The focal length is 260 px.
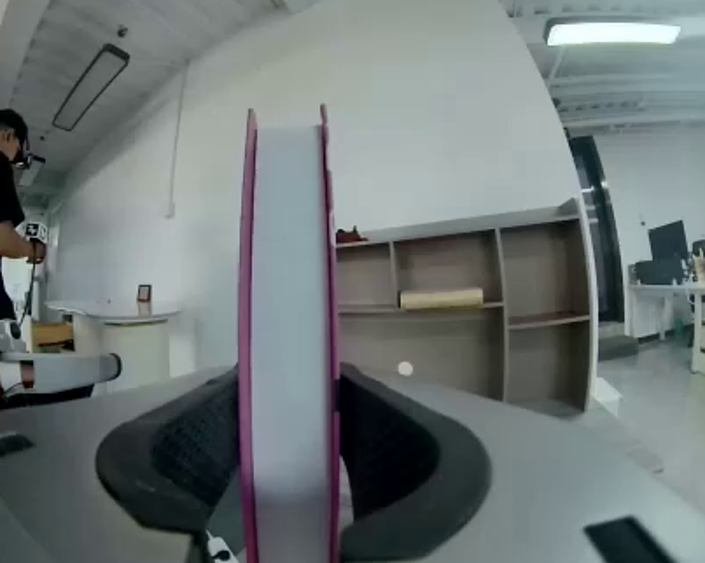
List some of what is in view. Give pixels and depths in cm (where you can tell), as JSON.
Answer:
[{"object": "book", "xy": [291, 364], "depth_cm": 9.2}, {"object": "shelf", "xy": [464, 310]}]

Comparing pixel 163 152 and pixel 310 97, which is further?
pixel 163 152

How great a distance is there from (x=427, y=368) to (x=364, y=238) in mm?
494

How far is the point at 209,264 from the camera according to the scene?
1.22 m

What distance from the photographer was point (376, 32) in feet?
3.01

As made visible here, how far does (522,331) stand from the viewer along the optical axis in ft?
2.73

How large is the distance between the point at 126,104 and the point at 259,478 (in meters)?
2.91

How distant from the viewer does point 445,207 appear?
89.2 cm

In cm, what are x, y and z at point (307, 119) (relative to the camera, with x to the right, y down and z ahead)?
(-18.2, -72.7, 103.6)

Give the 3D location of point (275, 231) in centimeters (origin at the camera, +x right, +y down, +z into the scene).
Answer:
(-2.9, -1.8, 9.5)

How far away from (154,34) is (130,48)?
0.23m

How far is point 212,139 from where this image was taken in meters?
1.22

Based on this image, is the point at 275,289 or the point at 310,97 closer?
the point at 275,289

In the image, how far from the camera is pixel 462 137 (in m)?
0.86

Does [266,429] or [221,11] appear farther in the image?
[221,11]

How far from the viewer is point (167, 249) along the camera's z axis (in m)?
1.33

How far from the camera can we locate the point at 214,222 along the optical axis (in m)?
1.21

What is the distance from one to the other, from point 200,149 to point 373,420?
167.9cm
